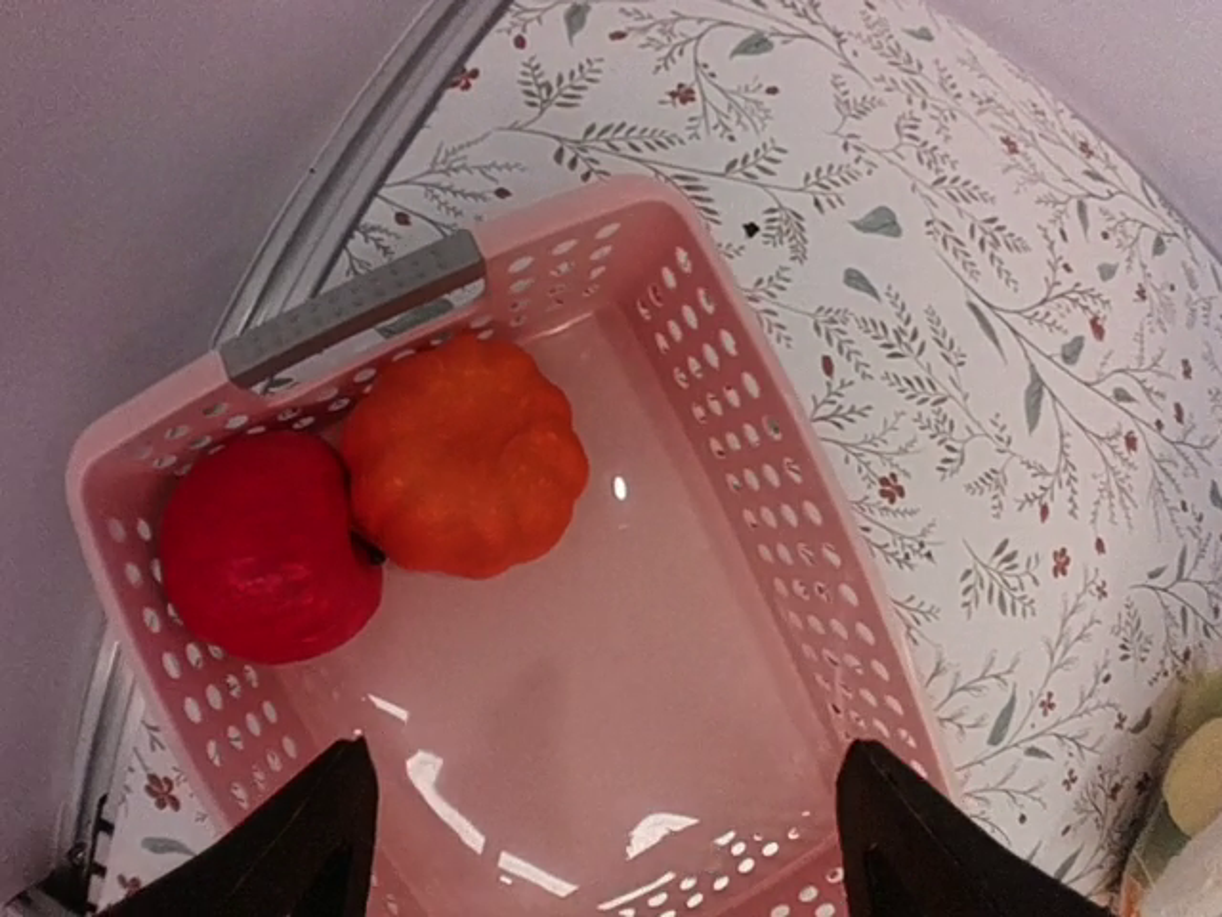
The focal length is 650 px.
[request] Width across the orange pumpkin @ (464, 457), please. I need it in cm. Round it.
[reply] The estimated width of the orange pumpkin @ (464, 457) is 7 centimetres.
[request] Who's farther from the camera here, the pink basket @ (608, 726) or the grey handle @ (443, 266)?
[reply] Comparing how far the pink basket @ (608, 726) and the grey handle @ (443, 266) are from the camera, the farther is the pink basket.
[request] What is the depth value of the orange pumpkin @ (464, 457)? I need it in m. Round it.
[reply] In camera coordinates, the orange pumpkin @ (464, 457) has a depth of 0.19 metres.
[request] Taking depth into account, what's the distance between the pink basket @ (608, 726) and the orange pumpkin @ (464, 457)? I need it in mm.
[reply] Between the pink basket @ (608, 726) and the orange pumpkin @ (464, 457), the distance is 129 millimetres.
